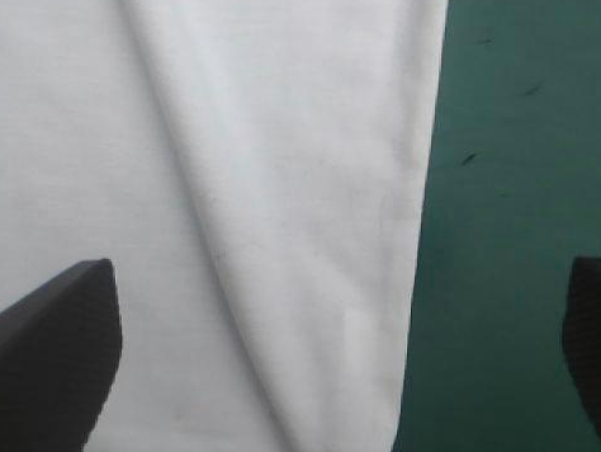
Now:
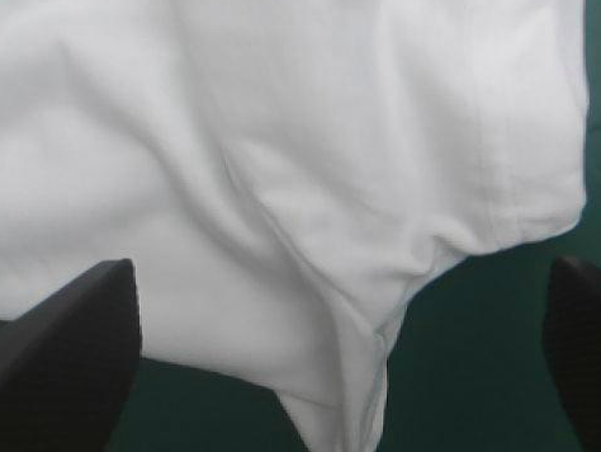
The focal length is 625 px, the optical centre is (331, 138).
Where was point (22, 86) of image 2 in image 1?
[99, 70]
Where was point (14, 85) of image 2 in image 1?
[92, 69]
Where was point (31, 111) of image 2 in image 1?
[106, 89]
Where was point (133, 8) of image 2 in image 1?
[199, 8]
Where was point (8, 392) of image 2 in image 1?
on the gripper
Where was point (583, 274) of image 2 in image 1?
on the gripper
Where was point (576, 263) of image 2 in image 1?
on the gripper
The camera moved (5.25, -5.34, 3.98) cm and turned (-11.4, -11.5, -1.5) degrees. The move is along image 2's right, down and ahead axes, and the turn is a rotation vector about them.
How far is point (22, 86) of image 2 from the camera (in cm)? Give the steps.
Same point in image 1: (99, 70)
Lens distortion: small
Without the rotation = (99, 70) rotated by (11.4, 11.5, 1.5) degrees = (231, -58)
Disparity in x = 231 - 22 = 209 px
Pixels from centre = 231 - 331 = -100 px
Depth = (focal length * move right - pixels from centre * move ahead) / disparity = (625 * 5.25 - (-100) * 3.98) / 209 = (3281.25 - (-398)) / 209 = 3679.25 / 209 = 17.6 cm
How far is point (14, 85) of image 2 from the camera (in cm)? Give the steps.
Same point in image 1: (92, 69)
Lens distortion: small
Without the rotation = (92, 69) rotated by (11.4, 11.5, 1.5) degrees = (224, -59)
Disparity in x = 224 - 14 = 210 px
Pixels from centre = 224 - 331 = -107 px
Depth = (focal length * move right - pixels from centre * move ahead) / disparity = (625 * 5.25 - (-107) * 3.98) / 210 = (3281.25 - (-425.86)) / 210 = 3707.11 / 210 = 17.7 cm
